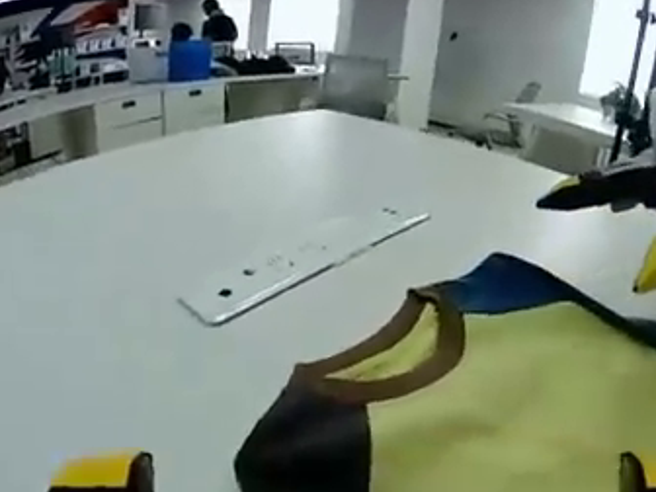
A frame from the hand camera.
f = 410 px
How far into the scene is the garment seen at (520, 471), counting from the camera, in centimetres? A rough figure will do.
17 cm
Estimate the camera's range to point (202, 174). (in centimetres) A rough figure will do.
59 cm
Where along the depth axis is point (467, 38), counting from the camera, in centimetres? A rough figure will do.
451 cm
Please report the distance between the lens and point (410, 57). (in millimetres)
4101 mm
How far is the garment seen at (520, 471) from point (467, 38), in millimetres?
5385 mm
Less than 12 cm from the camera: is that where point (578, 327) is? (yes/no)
No
